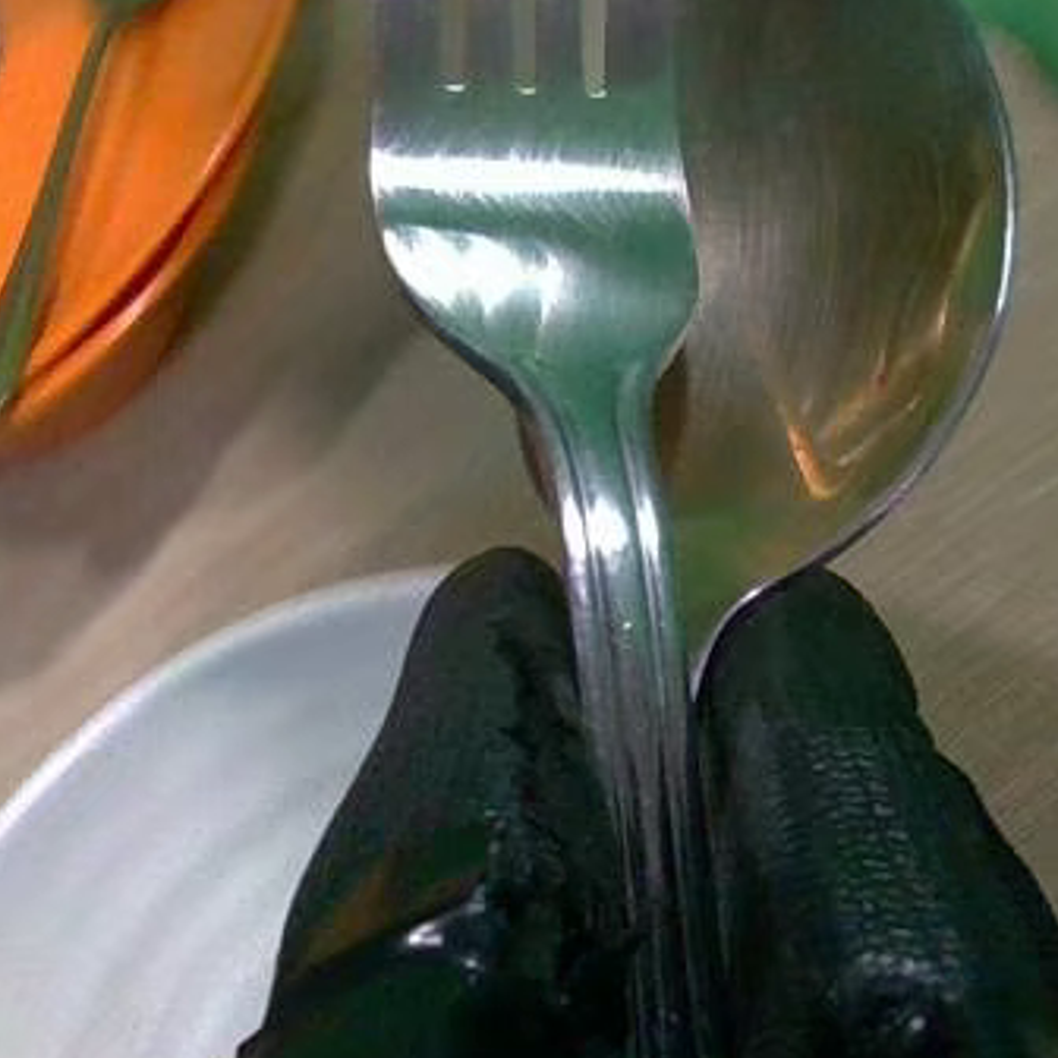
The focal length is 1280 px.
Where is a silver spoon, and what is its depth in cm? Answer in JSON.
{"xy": [845, 146], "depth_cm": 11.5}
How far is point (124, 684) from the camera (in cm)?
27.3
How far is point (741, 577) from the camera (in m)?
0.10
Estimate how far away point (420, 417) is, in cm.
28.6
